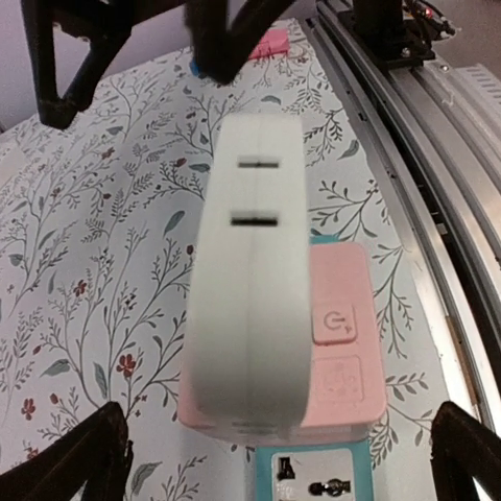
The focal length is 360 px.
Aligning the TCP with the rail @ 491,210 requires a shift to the right.
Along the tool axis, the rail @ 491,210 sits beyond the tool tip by 14.0 centimeters.
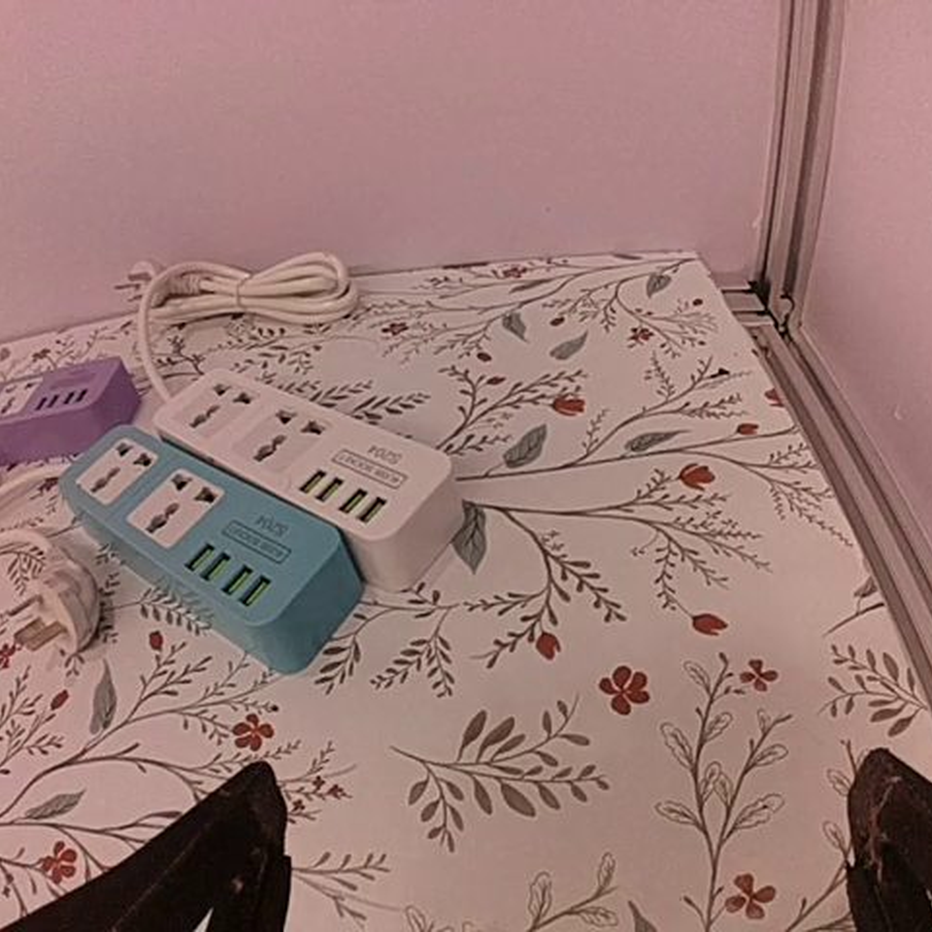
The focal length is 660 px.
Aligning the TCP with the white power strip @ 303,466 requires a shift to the left.
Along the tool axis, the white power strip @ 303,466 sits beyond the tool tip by 16.2 centimeters.
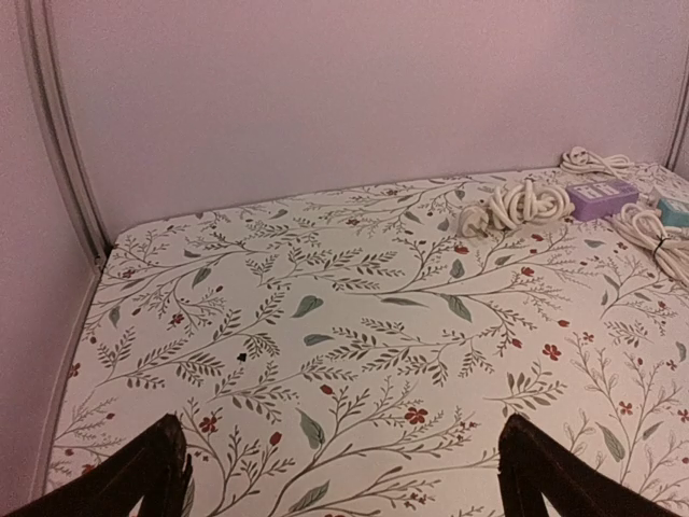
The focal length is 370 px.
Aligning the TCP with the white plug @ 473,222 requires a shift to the right.
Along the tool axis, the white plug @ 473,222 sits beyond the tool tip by 29.8 centimeters.
